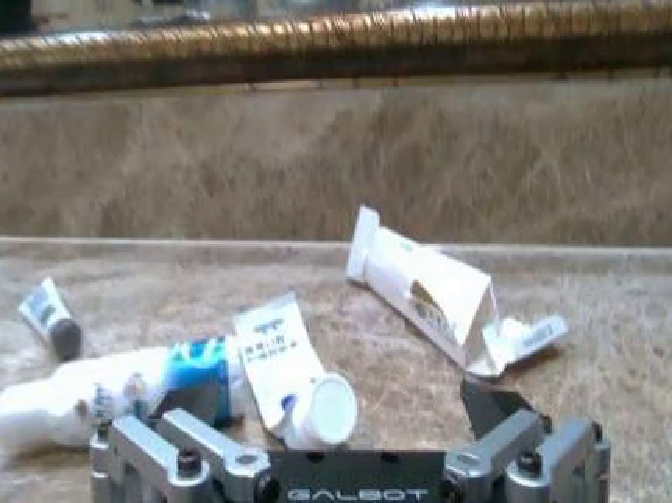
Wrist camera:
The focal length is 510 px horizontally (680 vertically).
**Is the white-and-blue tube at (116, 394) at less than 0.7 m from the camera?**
Yes.

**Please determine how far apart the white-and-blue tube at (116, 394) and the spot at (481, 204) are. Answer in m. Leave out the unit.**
0.356

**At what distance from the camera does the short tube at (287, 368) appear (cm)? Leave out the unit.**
36.1

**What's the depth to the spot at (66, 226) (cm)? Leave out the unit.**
59.2

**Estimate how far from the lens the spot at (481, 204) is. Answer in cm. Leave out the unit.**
50.1

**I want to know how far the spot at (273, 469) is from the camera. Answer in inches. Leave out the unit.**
5.2

